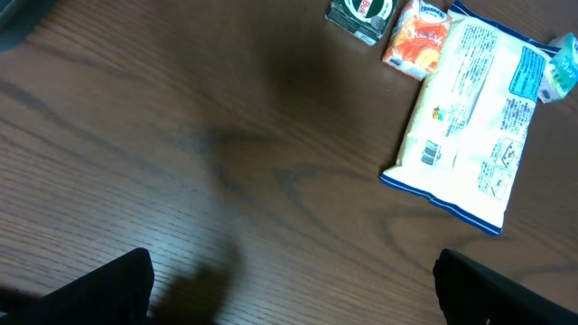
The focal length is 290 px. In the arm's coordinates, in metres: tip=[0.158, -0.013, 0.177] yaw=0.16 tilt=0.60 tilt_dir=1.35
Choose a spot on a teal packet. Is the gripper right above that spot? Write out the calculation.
Teal packet: at (362, 16)
Where the gripper would land: (239, 216)
Error right in the picture ≈ 0.113 m
Error up in the picture ≈ 0.198 m
Picture right, in the arm's axes = (cos(yaw), sin(yaw)) = (cos(0.16), sin(0.16)) = (0.987, 0.159)
Picture up, in the arm's axes = (-sin(yaw), cos(yaw)) = (-0.159, 0.987)
Move = error right × picture right + error up × picture up = 0.113 × (0.987, 0.159) + 0.198 × (-0.159, 0.987) = (0.080, 0.213) m
Target = tip + move = (0.158, -0.013) + (0.080, 0.213) = (0.238, 0.200) m
Distance to move = √(0.080² + 0.213²) = 0.228 m
Lined up (within 0.02 m)? 0.228 ≥ 0.02, so no
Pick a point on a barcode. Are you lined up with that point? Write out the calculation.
Barcode: at (430, 154)
Where the gripper would land: (239, 216)
Error right in the picture ≈ 0.185 m
Error up in the picture ≈ 0.062 m
Picture right, in the arm's axes = (cos(yaw), sin(yaw)) = (cos(0.16), sin(0.16)) = (0.987, 0.159)
Picture up, in the arm's axes = (-sin(yaw), cos(yaw)) = (-0.159, 0.987)
Move = error right × picture right + error up × picture up = 0.185 × (0.987, 0.159) + 0.062 × (-0.159, 0.987) = (0.173, 0.091) m
Target = tip + move = (0.158, -0.013) + (0.173, 0.091) = (0.331, 0.078) m
Distance to move = √(0.173² + 0.091²) = 0.195 m
Lined up (within 0.02 m)? 0.195 ≥ 0.02, so no
